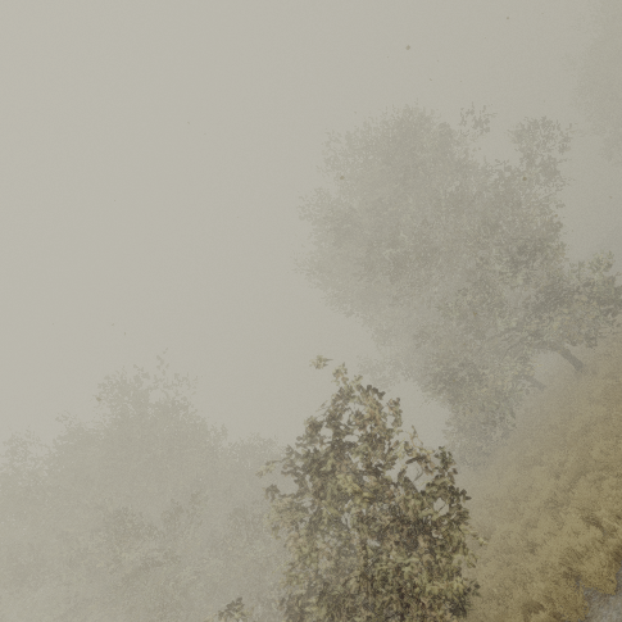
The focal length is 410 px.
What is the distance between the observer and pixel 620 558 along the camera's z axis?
19.9 ft

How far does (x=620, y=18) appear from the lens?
3100 cm

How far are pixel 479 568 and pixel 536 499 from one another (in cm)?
233

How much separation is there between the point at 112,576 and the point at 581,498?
17001mm

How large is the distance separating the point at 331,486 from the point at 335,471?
1.51 feet

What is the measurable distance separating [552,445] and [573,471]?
419 centimetres

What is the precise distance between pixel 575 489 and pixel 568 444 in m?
3.82

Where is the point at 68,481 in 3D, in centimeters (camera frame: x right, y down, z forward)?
(-1042, 745, 1867)

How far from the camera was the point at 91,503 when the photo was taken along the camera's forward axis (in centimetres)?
1687

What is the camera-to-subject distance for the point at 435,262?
796 inches

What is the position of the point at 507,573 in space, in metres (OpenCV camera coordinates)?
(4.00, 5.35, 7.94)

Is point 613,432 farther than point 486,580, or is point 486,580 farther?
point 613,432

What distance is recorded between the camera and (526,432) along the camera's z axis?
18.6 metres

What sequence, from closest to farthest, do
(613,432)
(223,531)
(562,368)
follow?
1. (613,432)
2. (223,531)
3. (562,368)

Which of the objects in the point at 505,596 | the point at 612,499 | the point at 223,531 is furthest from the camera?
the point at 223,531

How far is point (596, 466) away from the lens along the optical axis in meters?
9.28

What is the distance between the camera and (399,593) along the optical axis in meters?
6.57

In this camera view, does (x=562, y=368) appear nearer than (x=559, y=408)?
No

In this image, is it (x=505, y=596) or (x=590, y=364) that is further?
(x=590, y=364)

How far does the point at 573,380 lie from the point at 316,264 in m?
15.3

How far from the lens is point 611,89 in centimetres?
3144

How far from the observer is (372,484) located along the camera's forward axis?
7034mm

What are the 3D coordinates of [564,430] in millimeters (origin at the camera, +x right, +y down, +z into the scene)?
(9012, 4234, 13733)
